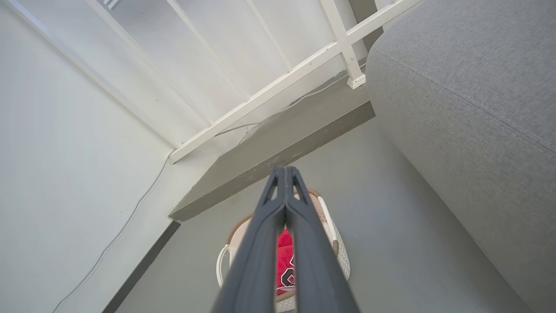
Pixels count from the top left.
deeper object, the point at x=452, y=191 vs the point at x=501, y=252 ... The point at x=452, y=191
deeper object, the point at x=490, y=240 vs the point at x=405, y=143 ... The point at x=405, y=143
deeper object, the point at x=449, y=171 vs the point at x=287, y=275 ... The point at x=287, y=275
